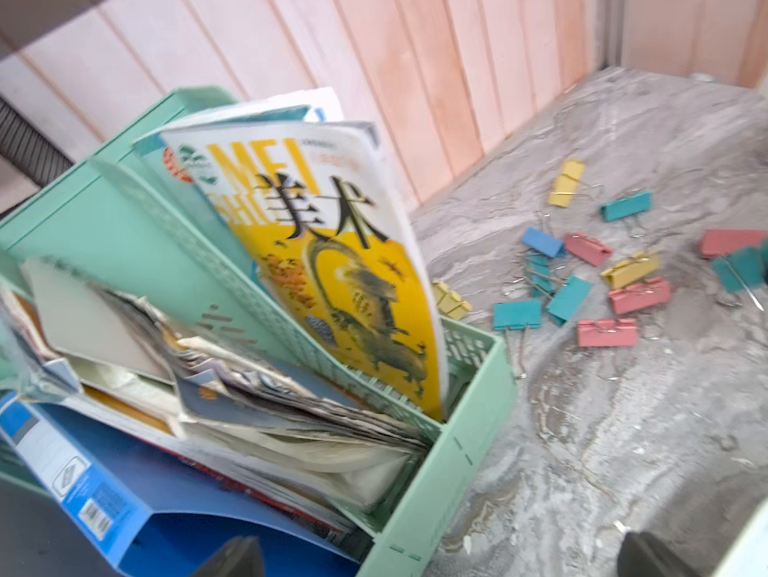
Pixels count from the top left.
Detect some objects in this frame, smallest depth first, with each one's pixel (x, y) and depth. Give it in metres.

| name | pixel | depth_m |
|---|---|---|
| yellow art book | [316, 205] | 0.262 |
| red binder clip | [621, 332] | 0.350 |
| red binder clip | [648, 293] | 0.361 |
| teal binder clip | [567, 300] | 0.384 |
| yellow binder clip | [631, 270] | 0.385 |
| teal binder clip | [526, 314] | 0.394 |
| red binder clip | [589, 249] | 0.416 |
| yellow binder clip | [449, 302] | 0.416 |
| teal binder clip | [538, 266] | 0.430 |
| blue binder clip | [638, 202] | 0.434 |
| blue binder clip | [540, 241] | 0.435 |
| yellow binder clip | [566, 185] | 0.464 |

